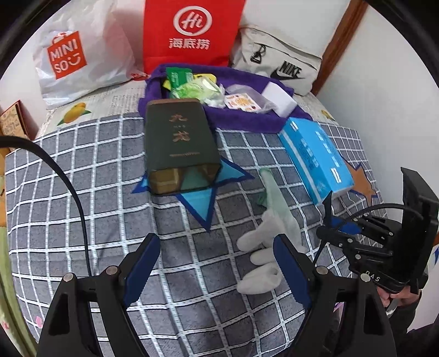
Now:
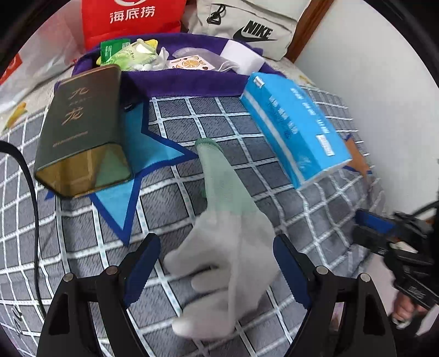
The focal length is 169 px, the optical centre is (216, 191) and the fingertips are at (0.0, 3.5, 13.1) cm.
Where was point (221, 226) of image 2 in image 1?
[275, 224]
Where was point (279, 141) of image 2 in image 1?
[305, 170]
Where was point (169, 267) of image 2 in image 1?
[239, 246]
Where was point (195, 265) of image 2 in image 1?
[253, 246]
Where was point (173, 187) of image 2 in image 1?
[240, 196]
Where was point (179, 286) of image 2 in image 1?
[241, 260]
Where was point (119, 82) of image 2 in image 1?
[205, 116]
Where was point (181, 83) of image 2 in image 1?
[240, 121]
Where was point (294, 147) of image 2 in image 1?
[315, 176]
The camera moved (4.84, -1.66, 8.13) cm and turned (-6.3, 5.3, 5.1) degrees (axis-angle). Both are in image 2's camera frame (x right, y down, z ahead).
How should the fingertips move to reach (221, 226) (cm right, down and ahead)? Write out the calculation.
Match in image 1: (275, 224)
Lens distortion: too large to triangulate
Depth by eye ~ 11.7 cm
Right of the camera = (x - centre x) * depth / focal length = (221 - 216) * 11.7 / 169 = 0.3 cm
Down from the camera = (y - centre y) * depth / focal length = (226 - 191) * 11.7 / 169 = 2.4 cm
From the fingertips = (right, down, depth) - fingertips = (0.3, 2.4, 11.7) - (0.0, 3.5, 13.1) = (0.3, -1.1, -1.4) cm
Would closing now pinch that exact spot? maybe
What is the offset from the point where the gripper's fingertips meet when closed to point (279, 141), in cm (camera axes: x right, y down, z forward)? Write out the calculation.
Match in image 1: (305, 170)
Lens distortion: too large to triangulate
Depth by eye ~ 18.5 cm
Right of the camera ~ 7.5 cm
Down from the camera ~ -6.0 cm
From the fingertips = (right, down, depth) - fingertips = (7.5, -6.0, 18.5) - (0.0, 3.5, 13.1) = (7.5, -9.5, 5.4) cm
Would closing now pinch that exact spot? no
